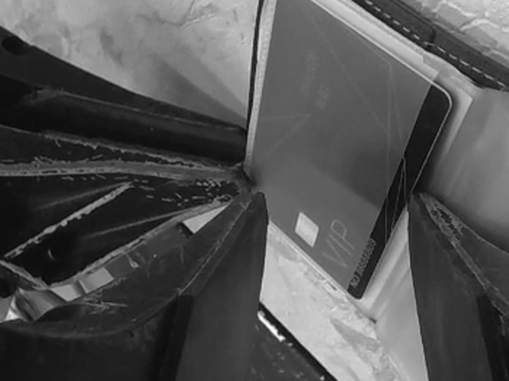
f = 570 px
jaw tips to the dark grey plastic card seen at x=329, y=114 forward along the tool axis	2cm
